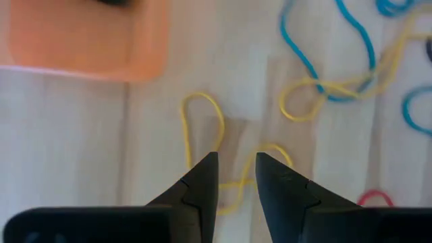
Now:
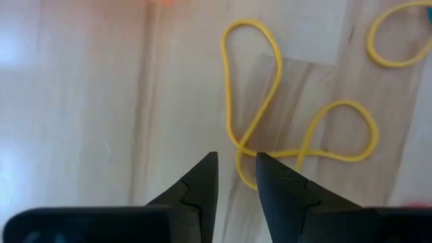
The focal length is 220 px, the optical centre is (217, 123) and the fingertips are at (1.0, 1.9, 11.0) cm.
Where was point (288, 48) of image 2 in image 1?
[228, 111]
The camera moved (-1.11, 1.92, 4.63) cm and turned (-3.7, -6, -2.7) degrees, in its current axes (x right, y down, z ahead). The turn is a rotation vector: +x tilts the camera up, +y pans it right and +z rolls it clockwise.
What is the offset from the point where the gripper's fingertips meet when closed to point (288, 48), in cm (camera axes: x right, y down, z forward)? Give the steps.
Same point in image 1: (228, 111)
Lens distortion: small
With the camera's turn undone = (228, 111) rotated by (3.7, 6, 2.7) degrees = (252, 98)
Shift in y = 98 − 48 = 50 px
Pixels from centre = 98 − 123 = -25 px
Depth = (focal length × move down − pixels from centre × move ahead) / shift = (220 × 1.92 − (-25) × 4.63) / 50 = (422.4 − (-115.75)) / 50 = 538.15 / 50 = 10.8 cm
Right of the camera = (x − centre x) × depth / focal length = (288 − 217) × 10.8 / 220 = 3.5 cm
Down from the camera = (y − centre y) × depth / focal length = (48 − 123) × 10.8 / 220 = -3.7 cm
From the fingertips = (right, down, depth) − fingertips = (3.5, -3.7, 10.8) − (1.0, 1.9, 11.0) = (2.5, -5.6, -0.2) cm
Would the fingertips close on that exact spot? no
